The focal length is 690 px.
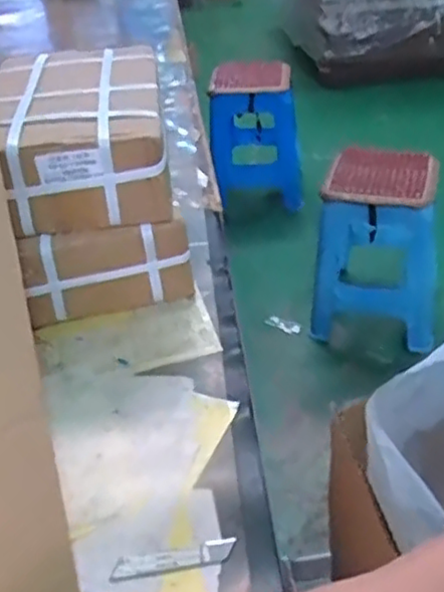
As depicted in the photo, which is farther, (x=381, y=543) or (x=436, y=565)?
(x=381, y=543)

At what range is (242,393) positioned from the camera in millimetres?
748

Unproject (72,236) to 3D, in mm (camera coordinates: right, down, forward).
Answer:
(-173, -69, 814)

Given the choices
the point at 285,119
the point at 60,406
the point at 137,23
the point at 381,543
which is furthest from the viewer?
the point at 285,119

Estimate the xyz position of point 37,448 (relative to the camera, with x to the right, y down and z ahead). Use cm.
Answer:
(-14.3, 11.9, 55.4)

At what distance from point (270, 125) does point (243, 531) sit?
1928mm

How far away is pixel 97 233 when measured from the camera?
0.815 m

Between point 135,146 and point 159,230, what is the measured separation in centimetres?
11.0

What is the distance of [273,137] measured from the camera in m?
2.395

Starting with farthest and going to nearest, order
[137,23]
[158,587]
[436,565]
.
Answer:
[137,23] > [158,587] > [436,565]

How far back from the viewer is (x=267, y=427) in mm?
1824

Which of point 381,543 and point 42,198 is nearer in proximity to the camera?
point 381,543

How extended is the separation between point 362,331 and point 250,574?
1290 mm

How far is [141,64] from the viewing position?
3.119ft

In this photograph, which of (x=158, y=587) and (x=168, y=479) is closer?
(x=158, y=587)

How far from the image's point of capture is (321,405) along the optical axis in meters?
1.826

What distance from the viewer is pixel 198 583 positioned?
589 millimetres

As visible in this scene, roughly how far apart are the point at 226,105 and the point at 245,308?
2.740 ft

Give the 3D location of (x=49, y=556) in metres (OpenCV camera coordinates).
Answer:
(-0.130, 0.196, 0.539)

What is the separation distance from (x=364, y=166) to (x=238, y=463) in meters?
1.288

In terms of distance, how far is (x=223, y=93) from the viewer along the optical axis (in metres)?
2.341

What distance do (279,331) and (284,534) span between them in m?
0.592

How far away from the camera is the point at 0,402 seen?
553 mm
